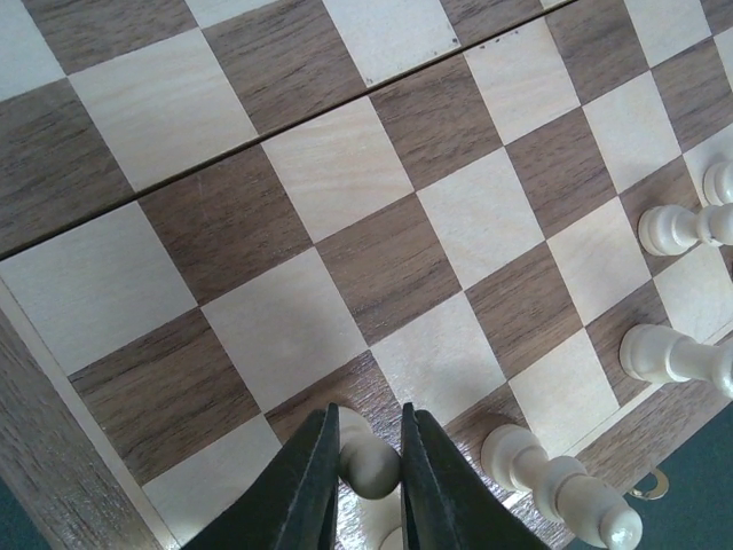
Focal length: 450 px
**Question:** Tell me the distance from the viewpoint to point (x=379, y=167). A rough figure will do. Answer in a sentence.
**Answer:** Point (x=379, y=167) is at a depth of 0.12 metres.

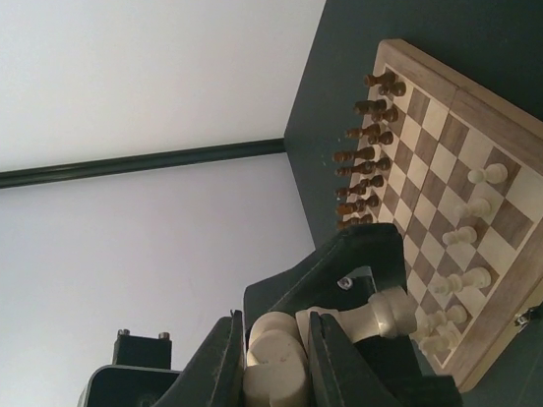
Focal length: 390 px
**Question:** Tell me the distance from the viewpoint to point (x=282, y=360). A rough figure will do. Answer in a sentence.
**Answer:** Point (x=282, y=360) is at a depth of 0.09 metres.

